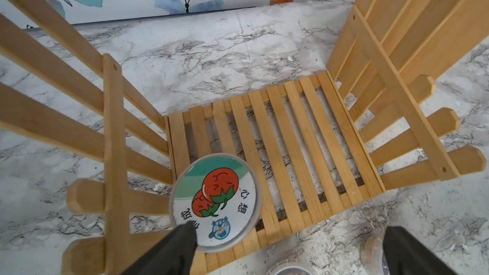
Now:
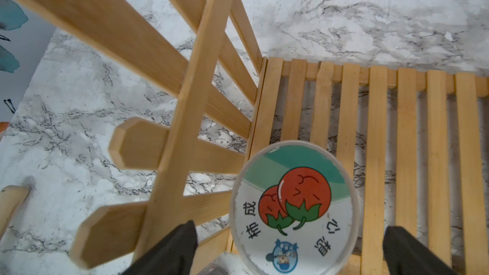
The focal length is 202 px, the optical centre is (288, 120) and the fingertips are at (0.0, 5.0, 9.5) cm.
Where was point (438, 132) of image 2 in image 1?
[302, 118]
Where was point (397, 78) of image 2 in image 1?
[267, 94]
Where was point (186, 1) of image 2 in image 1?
[90, 97]
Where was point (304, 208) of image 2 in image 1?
[223, 193]
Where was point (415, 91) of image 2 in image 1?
[281, 98]
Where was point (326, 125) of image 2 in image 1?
[232, 145]
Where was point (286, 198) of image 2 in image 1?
[210, 193]
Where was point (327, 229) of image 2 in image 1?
[242, 197]
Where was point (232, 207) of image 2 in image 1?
[173, 220]
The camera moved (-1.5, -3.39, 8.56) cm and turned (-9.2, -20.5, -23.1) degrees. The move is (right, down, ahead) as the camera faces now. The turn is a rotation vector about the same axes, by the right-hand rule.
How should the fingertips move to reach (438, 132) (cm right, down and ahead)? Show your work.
In image 1: (302, 118)
Lens distortion: small
Without the rotation = (302, 118) rotated by (9.2, 20.5, 23.1) degrees = (385, 106)
Disparity in x = 385 - 438 = -53 px
Pixels from centre = 385 - 288 = 97 px
Depth = (focal length * move right - pixels from centre * move ahead) / disparity = (202 * (-1.5) - 97 * 8.56) / (-53) = (-303 - 830.32) / (-53) = -1133.32 / (-53) = 21.4 cm
Right of the camera = (x - centre x) * depth / focal length = (438 - 288) * 21.4 / 202 = 15.9 cm
Down from the camera = (y - centre y) * depth / focal length = (132 - 120) * 21.4 / 202 = 1.3 cm
Offset = (right, down, depth) - fingertips = (15.9, 1.3, 21.4) - (0.0, 5.0, 9.5) = (15.9, -3.7, 11.9) cm
Between the fingers? no
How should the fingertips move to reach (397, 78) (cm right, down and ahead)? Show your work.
In image 1: (267, 94)
Lens distortion: small
Without the rotation = (267, 94) rotated by (9.2, 20.5, 23.1) degrees = (359, 67)
Disparity in x = 359 - 397 = -38 px
Pixels from centre = 359 - 288 = 71 px
Depth = (focal length * move right - pixels from centre * move ahead) / disparity = (202 * (-1.5) - 71 * 8.56) / (-38) = (-303 - 607.76) / (-38) = -910.76 / (-38) = 24.0 cm
Right of the camera ~ 12.9 cm
Down from the camera ~ -4.7 cm
Offset = (right, down, depth) - fingertips = (12.9, -4.7, 24.0) - (0.0, 5.0, 9.5) = (12.9, -9.7, 14.5) cm
Between the fingers? no
